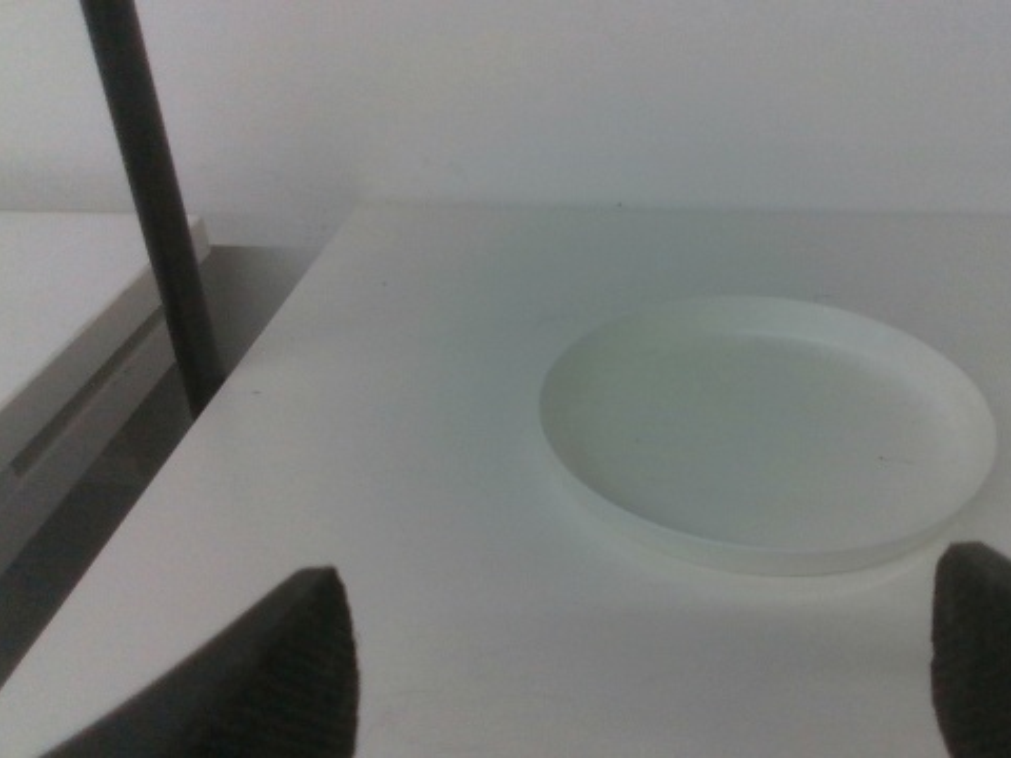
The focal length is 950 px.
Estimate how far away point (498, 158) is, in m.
0.614
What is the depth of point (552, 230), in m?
0.602
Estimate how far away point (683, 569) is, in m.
0.337
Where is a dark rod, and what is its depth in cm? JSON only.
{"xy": [150, 148], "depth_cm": 39.0}
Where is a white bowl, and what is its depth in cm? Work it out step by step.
Position in the image: (774, 434)
Edges: (546, 435), (995, 435)
Size in pixels = 995 - 546 = 449 px
Physical size ≈ 18.0 cm
Depth = focal length × physical size / size in pixels = 950 × 18.0 / 449 = 38.1 cm
